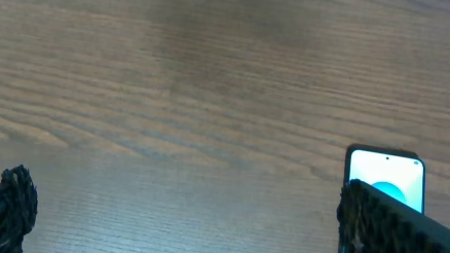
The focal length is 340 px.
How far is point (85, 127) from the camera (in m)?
0.334
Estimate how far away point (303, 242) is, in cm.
31.7
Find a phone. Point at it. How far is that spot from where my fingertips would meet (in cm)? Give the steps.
Where the fingertips would meet: pixel (183, 201), depth ~ 9.5 cm
Phone: pixel (388, 169), depth ~ 32.3 cm
Ahead = object depth - fingertip depth = 32.3 - 9.5 = 22.8 cm
Right of the fingertips ~ 19.7 cm
Down from the fingertips ~ 5.0 cm
Distance = sqrt(ahead**2 + right**2 + down**2) = sqrt(22.8**2 + 19.7**2 + 5.0**2) = 30.5 cm
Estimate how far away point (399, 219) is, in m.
0.073
